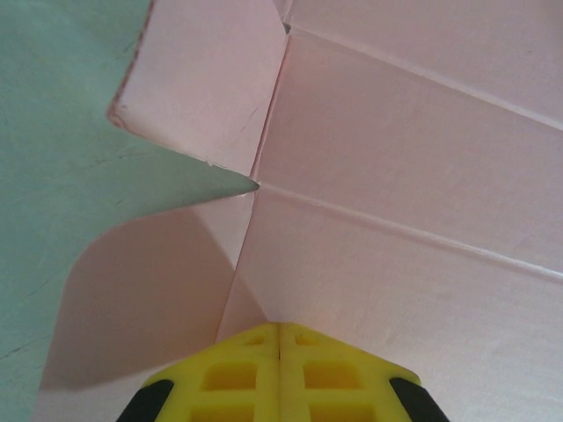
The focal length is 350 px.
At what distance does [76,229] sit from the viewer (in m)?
0.09

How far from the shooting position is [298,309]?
9.4cm

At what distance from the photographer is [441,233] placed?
9.7 cm

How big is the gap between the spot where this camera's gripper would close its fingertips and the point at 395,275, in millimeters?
37

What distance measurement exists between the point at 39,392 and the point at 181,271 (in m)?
0.05

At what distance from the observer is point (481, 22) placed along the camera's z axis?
0.09m

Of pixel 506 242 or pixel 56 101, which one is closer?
pixel 56 101

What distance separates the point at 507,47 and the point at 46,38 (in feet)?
0.38

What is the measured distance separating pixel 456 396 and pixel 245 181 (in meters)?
0.09

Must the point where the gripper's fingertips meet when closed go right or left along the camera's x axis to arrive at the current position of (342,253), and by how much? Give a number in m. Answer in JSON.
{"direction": "right", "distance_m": 0.017}

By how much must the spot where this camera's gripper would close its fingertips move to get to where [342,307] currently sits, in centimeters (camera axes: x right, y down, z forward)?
(1.7, -0.9, 0.2)

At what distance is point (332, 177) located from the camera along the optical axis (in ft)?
0.30

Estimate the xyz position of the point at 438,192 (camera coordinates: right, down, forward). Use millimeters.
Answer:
(45, -5, 96)

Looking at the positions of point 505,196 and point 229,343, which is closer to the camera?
point 229,343

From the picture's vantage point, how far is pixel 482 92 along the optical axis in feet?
0.31

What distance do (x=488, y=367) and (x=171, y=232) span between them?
102 mm

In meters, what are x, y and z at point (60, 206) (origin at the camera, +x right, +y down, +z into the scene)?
(-0.053, -0.001, 0.083)

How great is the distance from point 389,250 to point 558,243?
5.5cm

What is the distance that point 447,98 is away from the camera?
0.09 m

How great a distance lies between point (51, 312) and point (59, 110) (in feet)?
0.16

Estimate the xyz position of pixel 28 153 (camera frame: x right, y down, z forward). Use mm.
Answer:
(-59, -14, 81)

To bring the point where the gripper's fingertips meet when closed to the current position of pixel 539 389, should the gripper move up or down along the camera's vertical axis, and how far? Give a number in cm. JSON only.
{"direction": "down", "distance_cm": 2.1}

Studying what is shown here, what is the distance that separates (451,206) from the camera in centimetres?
9.7

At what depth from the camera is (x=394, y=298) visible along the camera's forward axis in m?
0.10
